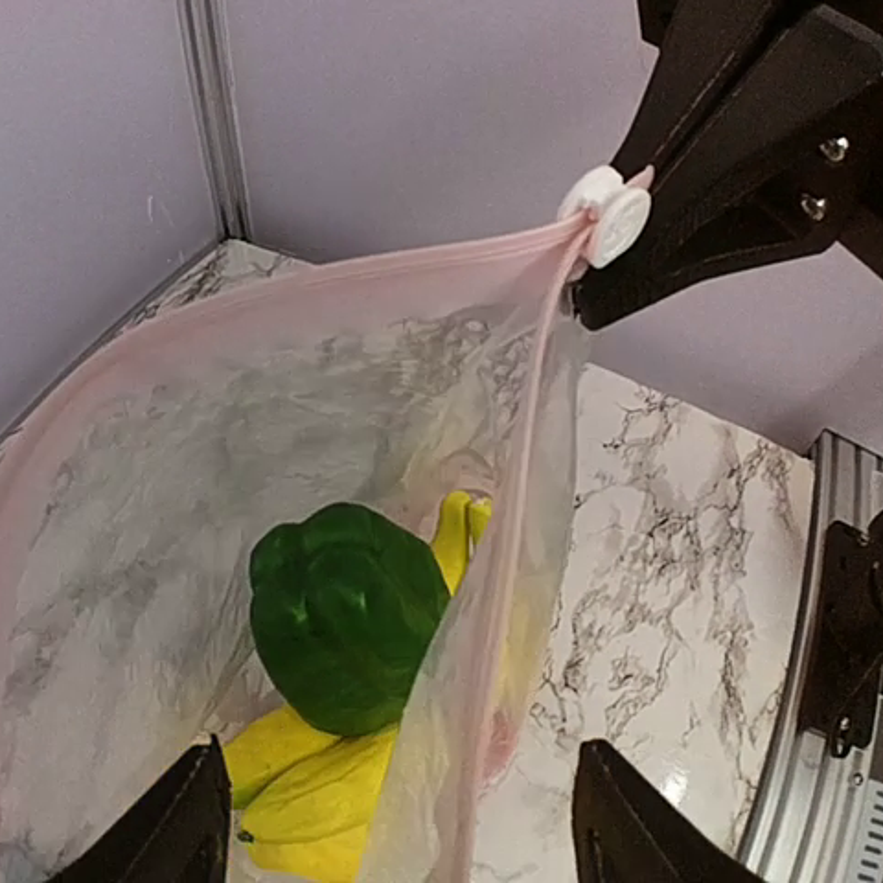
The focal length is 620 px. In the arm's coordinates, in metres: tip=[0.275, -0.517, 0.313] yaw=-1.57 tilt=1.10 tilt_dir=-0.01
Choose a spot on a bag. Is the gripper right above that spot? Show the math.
Bag: at (72, 685)
Going straight down, the gripper lands at: (394, 844)
Offset right in the picture ~ -0.227 m
Offset up in the picture ~ 0.092 m
Picture right, in the arm's axes = (cos(yaw), sin(yaw)) = (cos(-1.57), sin(-1.57)) = (0.001, -1.000)
Picture up, in the arm's axes = (-sin(yaw), cos(yaw)) = (1.000, 0.001)
Move = offset right * picture right + offset up * picture up = -0.227 * (0.001, -1.000) + 0.092 * (1.000, 0.001) = (0.092, 0.227) m
New position = tip + move = (0.275, -0.517) + (0.092, 0.227) = (0.367, -0.290) m
Distance to move = sqrt(0.092**2 + 0.227**2) = 0.245 m
Lined up (within 0.02 m)? 0.245 >= 0.02, so no
